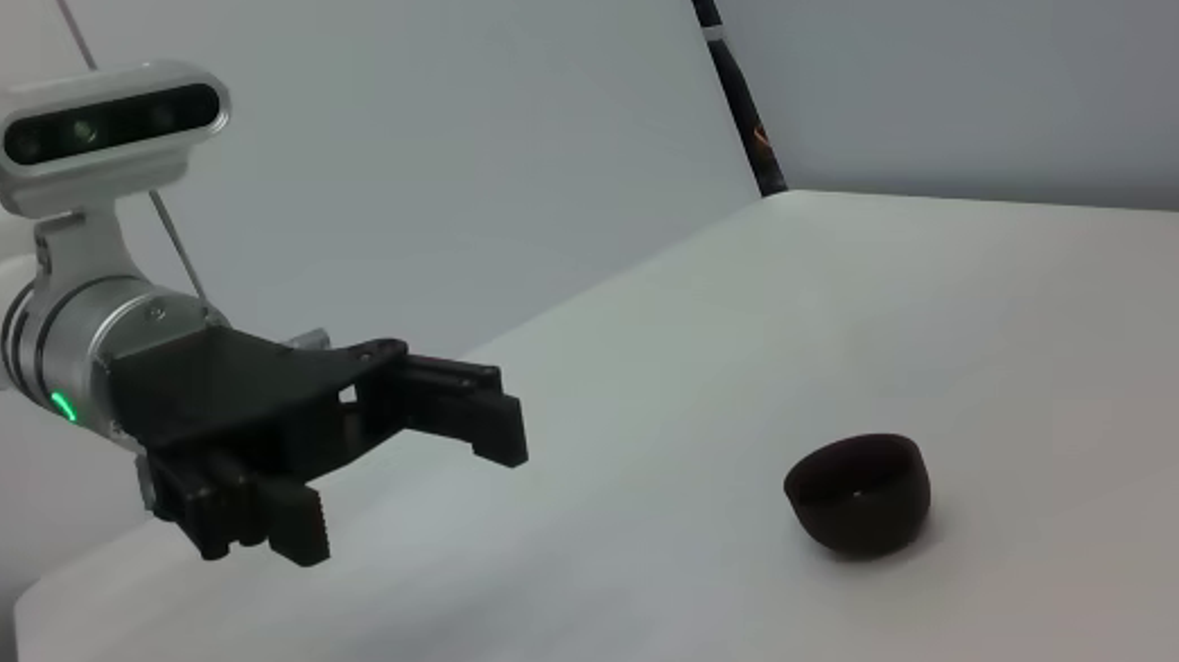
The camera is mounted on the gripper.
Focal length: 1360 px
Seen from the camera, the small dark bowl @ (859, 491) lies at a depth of twenty inches.
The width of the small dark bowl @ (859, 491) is two inches.
